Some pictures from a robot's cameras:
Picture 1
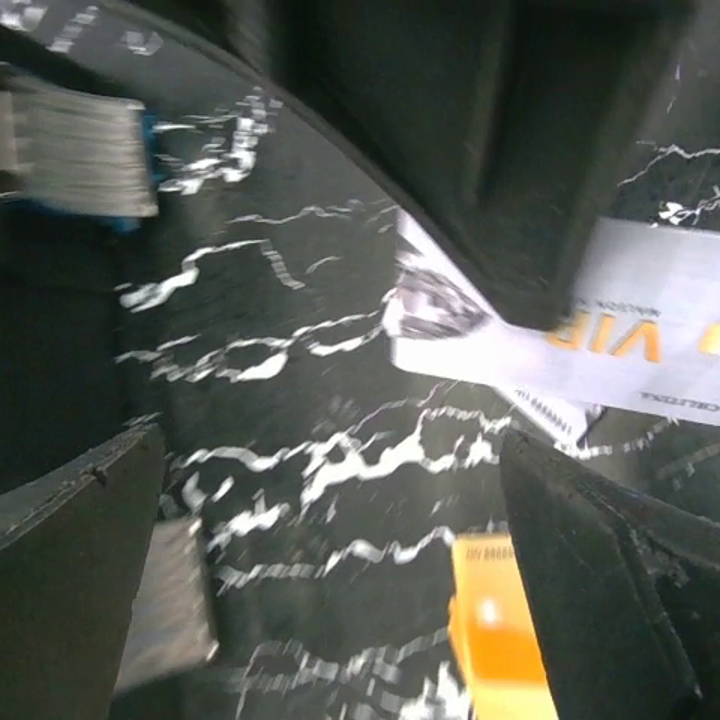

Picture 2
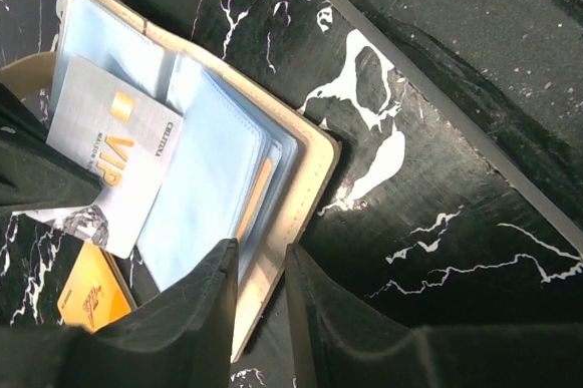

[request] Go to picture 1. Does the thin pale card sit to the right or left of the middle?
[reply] right
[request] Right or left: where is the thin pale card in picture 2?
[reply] left
